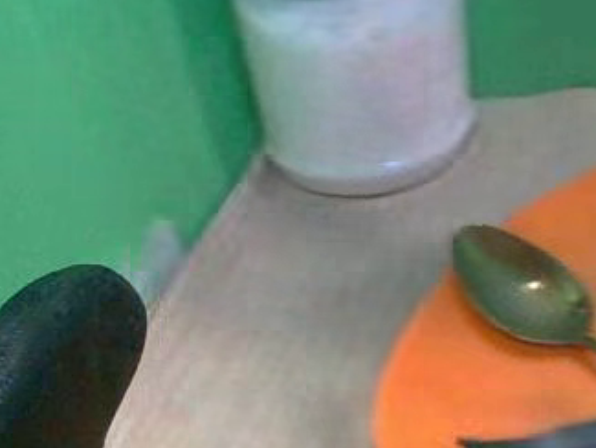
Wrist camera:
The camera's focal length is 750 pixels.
How much distance lies between the point at [120, 294] and the point at [384, 395], point to point (mm)? A rough figure will do.
Answer: 176
Between the point at [408, 230] and the point at [406, 447], which is nearer the lens?
Answer: point at [406, 447]
Where in the image do you see the jar, and how far from the camera (in mm)? (Use "can't see it" if it's out of view.)
Answer: [351, 2], 327 mm
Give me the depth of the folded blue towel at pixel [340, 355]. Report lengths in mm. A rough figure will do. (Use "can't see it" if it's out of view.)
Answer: can't see it
